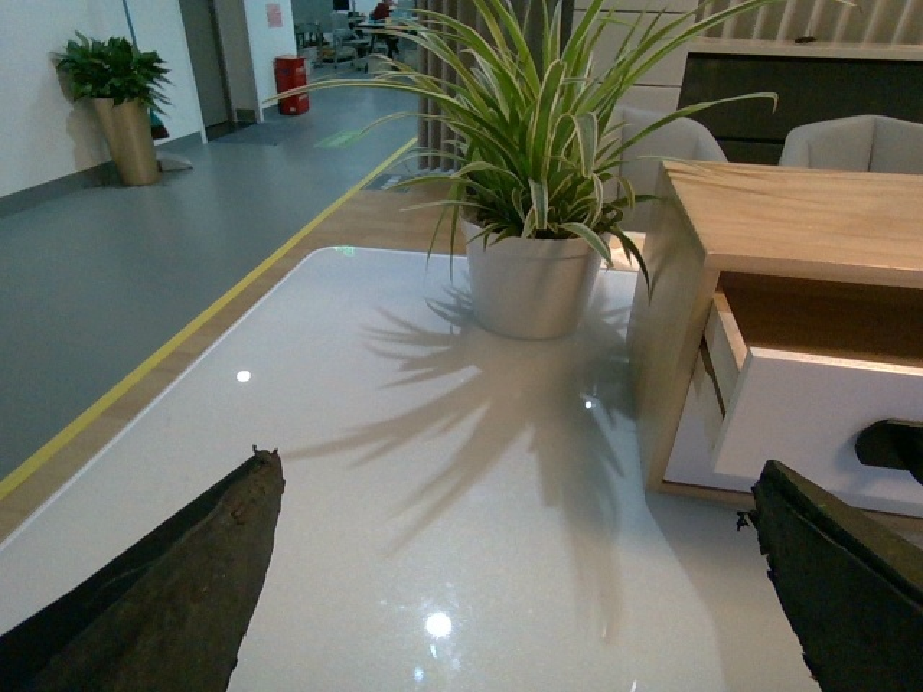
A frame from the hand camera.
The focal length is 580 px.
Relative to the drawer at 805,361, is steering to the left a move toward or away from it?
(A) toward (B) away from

(B)

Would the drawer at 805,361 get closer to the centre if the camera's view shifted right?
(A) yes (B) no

(A)

